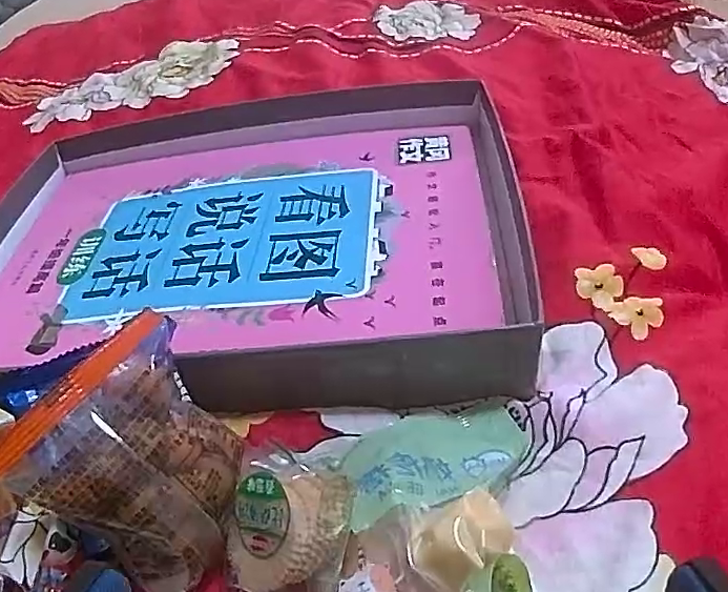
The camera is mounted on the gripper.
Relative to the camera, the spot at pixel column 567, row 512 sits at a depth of 19 cm.
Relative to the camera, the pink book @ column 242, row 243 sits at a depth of 33 cm.
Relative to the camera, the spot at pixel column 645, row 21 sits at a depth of 48 cm.
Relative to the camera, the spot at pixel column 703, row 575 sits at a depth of 9 cm.
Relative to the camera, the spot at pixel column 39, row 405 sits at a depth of 17 cm.
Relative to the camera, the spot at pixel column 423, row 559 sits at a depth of 17 cm.
